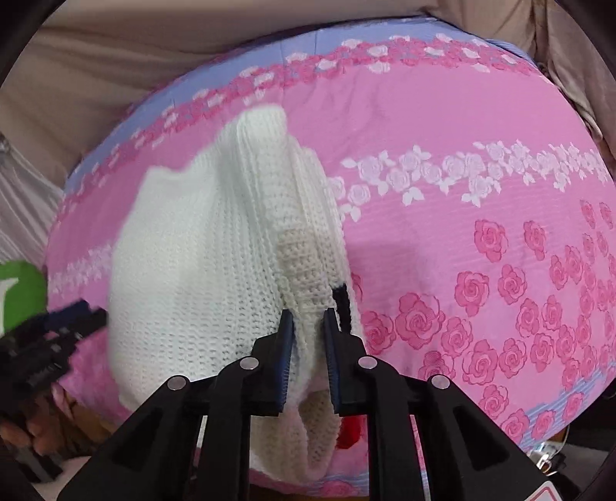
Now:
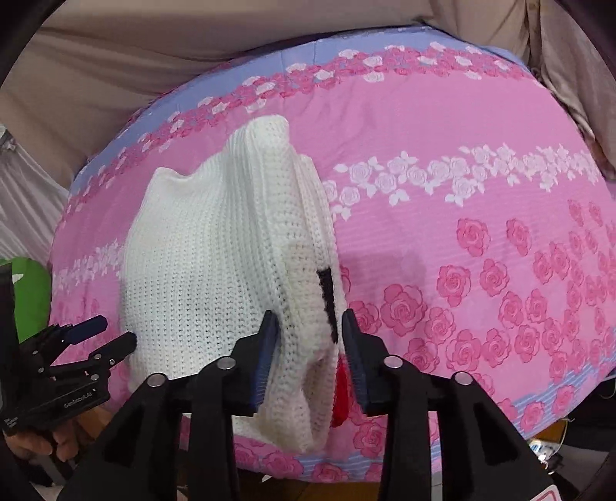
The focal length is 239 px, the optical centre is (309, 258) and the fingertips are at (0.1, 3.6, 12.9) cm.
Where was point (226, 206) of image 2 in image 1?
[220, 204]
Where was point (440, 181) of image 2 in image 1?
[456, 179]
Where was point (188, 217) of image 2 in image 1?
[182, 216]
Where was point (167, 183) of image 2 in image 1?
[160, 180]
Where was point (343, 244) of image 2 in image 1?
[353, 248]
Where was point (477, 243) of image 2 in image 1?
[496, 247]
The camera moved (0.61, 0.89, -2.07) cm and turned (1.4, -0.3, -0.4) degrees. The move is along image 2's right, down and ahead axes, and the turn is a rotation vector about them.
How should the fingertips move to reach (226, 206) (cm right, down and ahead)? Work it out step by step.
Same point in image 1: (220, 204)
Lens distortion: small
With the camera's turn undone = (220, 204) rotated by (-1.4, 0.3, 0.4) degrees = (222, 210)
Disparity in x = 222 - 226 = -4 px, too small to triangulate
Depth ≈ 18.0 cm
Right of the camera ≈ -6.7 cm
Down from the camera ≈ -4.2 cm
Offset = (right, down, depth) - fingertips = (-6.7, -4.2, 18.0) - (0.1, 3.6, 12.9) = (-6.8, -7.8, 5.1) cm
Between the fingers? no
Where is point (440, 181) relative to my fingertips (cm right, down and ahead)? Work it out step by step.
Same point in image 1: (456, 179)
Lens distortion: too large to triangulate
Depth ≈ 20.2 cm
Right of the camera ≈ 13.0 cm
Down from the camera ≈ -7.7 cm
Offset = (right, down, depth) - fingertips = (13.0, -7.7, 20.2) - (0.1, 3.6, 12.9) = (12.9, -11.3, 7.3) cm
Between the fingers? no
